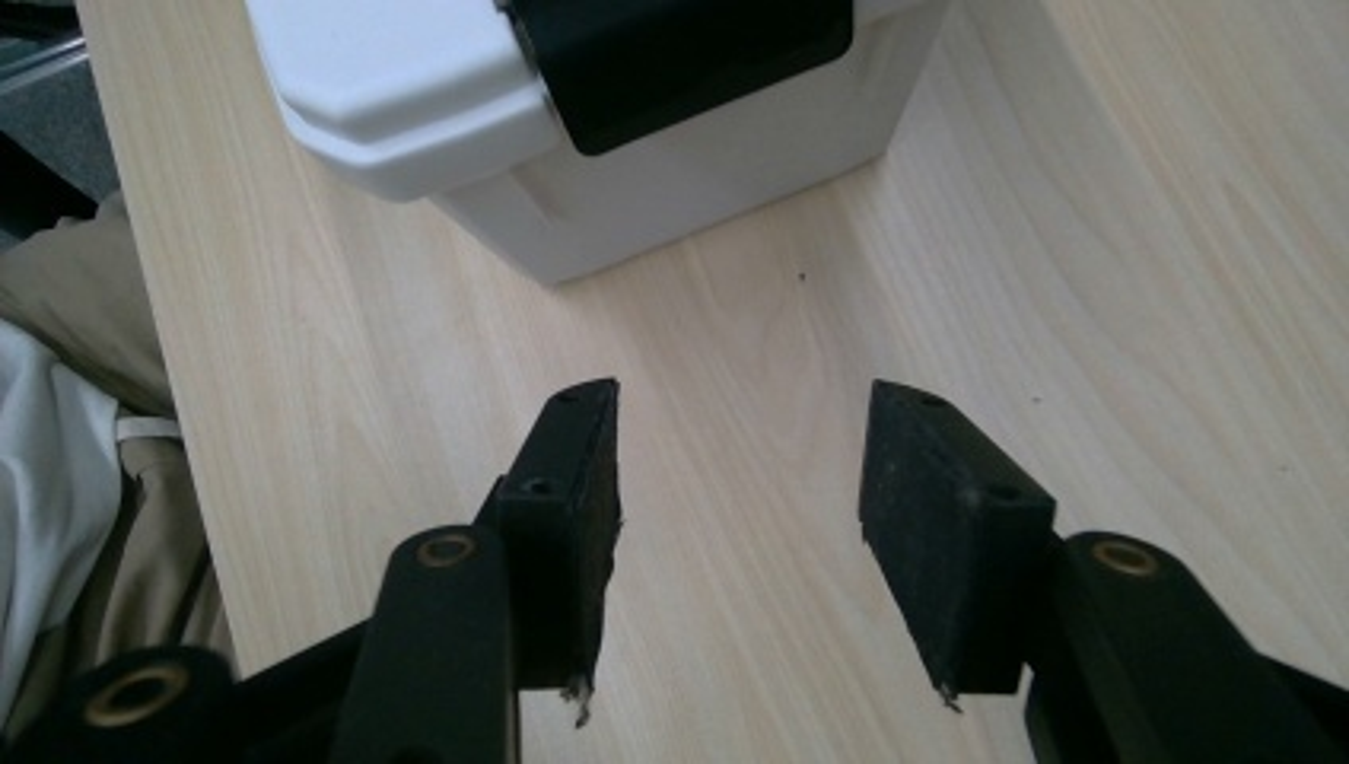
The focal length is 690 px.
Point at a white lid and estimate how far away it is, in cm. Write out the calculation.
Position in the image: (405, 81)
Edges: (278, 100), (545, 100)
Span in the image = 545 − 278 = 267 px
Actual span ≈ 5.4 cm
Depth = focal length × actual span / span in the image = 690 × 5.4 / 267 = 14.0 cm
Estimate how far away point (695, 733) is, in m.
0.249
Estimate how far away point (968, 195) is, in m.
0.271
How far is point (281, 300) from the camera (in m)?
0.295
